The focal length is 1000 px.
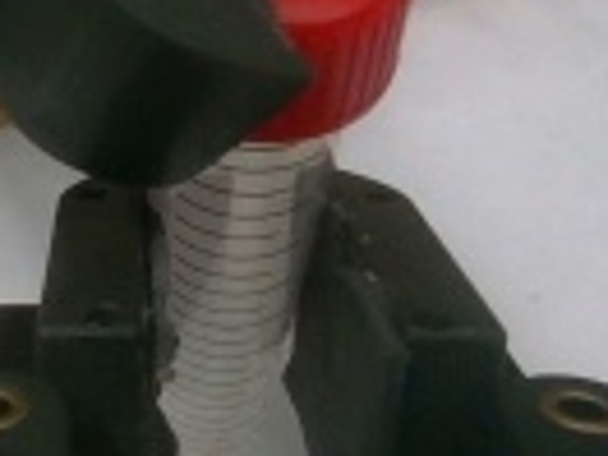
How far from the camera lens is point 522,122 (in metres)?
0.28

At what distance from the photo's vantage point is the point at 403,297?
8.1 cm

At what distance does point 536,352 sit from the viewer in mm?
243

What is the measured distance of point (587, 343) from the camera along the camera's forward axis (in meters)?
0.25

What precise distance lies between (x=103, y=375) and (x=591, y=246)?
20.8cm

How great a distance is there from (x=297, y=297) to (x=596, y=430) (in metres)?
0.03

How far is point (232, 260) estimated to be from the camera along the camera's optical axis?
0.09 meters

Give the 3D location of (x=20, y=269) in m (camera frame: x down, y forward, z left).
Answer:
(0.010, 0.234, 0.068)

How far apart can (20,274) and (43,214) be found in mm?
18

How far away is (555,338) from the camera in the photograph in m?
0.25

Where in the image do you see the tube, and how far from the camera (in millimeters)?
(237, 283), 93 millimeters

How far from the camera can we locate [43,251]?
9.39 inches

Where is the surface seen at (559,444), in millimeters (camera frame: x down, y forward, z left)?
(14, 71, -17)

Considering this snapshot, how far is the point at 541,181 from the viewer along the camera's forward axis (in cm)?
27.3
